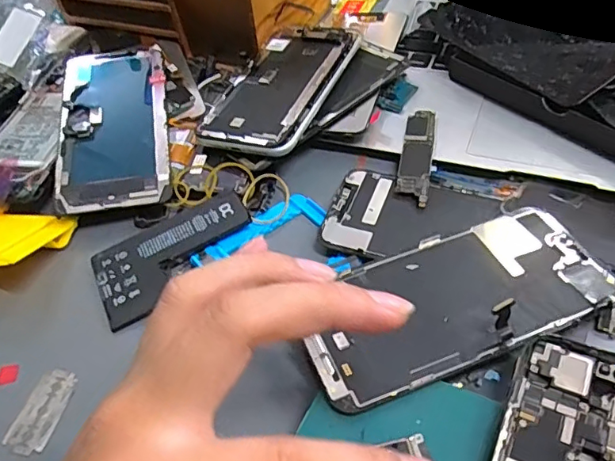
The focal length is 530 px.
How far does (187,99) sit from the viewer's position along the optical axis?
402 millimetres

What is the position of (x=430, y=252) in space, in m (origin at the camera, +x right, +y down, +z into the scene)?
(0.066, 0.012, 0.288)

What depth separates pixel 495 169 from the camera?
0.34m

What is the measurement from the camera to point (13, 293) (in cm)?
31.3

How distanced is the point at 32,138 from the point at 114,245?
4.67 inches

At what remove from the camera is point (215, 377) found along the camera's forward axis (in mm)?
169

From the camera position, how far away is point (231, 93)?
38.4 centimetres

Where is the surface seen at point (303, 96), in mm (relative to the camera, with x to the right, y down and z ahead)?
(-2, -93, 370)

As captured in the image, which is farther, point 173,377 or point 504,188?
point 504,188

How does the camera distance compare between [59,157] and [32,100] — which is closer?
[59,157]

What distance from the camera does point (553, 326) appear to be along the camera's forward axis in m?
0.25

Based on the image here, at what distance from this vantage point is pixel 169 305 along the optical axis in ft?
0.61

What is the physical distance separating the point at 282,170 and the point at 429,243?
11.8 cm

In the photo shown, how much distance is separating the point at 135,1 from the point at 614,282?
47.0 centimetres

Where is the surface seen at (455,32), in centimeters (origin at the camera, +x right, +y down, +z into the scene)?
(11.1, -14.9, 40.0)

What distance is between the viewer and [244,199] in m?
0.34

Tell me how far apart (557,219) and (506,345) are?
0.10m

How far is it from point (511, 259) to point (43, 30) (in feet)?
1.36

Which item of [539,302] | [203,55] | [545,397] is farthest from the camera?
[203,55]

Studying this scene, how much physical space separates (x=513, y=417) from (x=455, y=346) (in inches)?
1.61

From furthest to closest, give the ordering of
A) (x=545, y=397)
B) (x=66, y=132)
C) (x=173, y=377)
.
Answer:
(x=66, y=132) → (x=545, y=397) → (x=173, y=377)

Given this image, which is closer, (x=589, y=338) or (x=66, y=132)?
(x=589, y=338)

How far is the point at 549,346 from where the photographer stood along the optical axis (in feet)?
0.76
